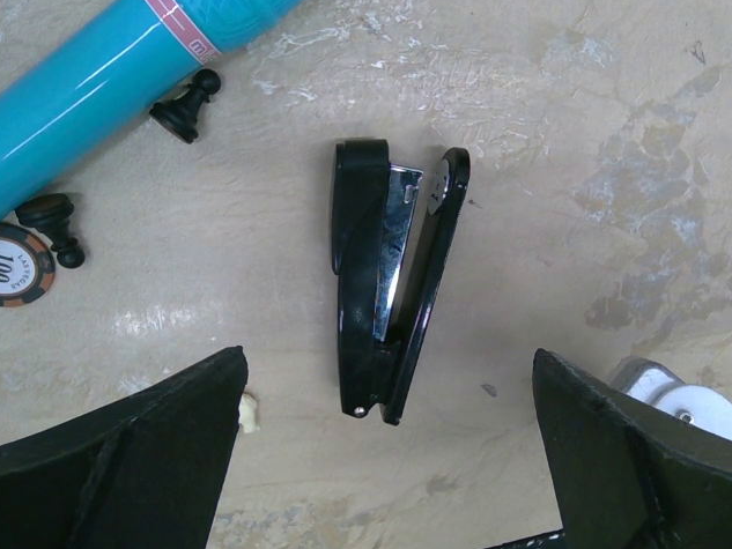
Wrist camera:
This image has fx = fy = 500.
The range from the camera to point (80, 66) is 19.5 centimeters.
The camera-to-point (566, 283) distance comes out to 30.3 centimeters.
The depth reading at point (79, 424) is 9.4 centimeters.
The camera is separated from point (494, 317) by 30.1 centimeters.
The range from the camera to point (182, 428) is 10.9 centimeters.
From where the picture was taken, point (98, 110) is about 20.3 centimeters away.
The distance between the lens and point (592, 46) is 25.8 centimeters.
